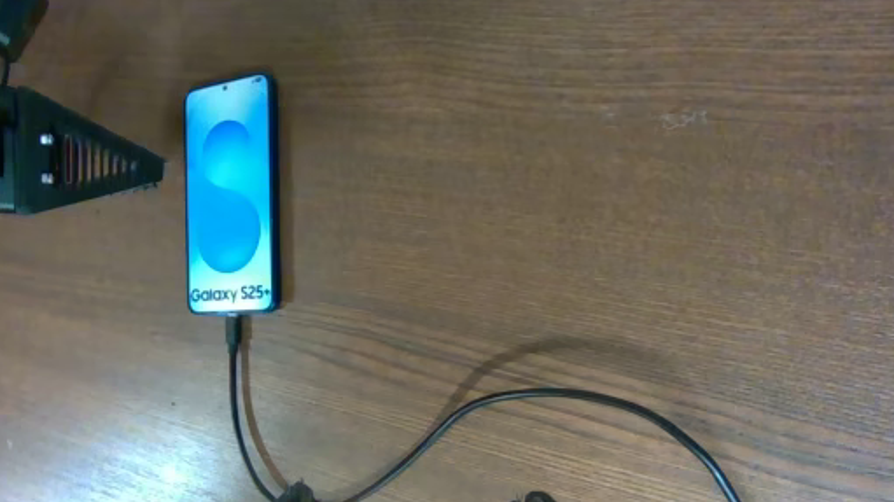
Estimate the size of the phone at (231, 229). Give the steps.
Real size ≈ 15.8 cm
Opposite edges: (230, 81), (233, 314)
Size in pixels = √((233 - 230)² + (314 - 81)²) = 233 px
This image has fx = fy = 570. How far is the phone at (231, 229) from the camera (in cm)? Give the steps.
Depth = focal length × real size / size in pixels = 570 × 15.8 / 233 = 38.7 cm
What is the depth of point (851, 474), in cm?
26.0
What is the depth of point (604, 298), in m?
0.30
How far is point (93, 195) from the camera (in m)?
0.34
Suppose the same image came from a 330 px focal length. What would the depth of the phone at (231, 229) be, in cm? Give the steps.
Depth = focal length × real size / size in pixels = 330 × 15.8 / 233 = 22.4 cm
